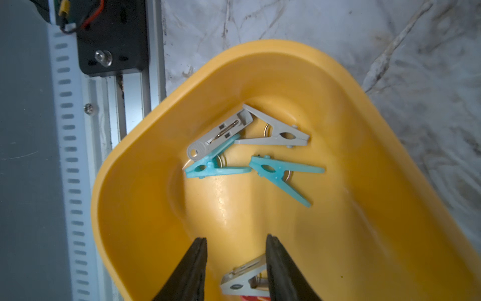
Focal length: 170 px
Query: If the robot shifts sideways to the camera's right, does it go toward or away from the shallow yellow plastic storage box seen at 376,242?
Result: toward
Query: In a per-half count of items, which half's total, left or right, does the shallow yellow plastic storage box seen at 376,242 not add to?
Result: left
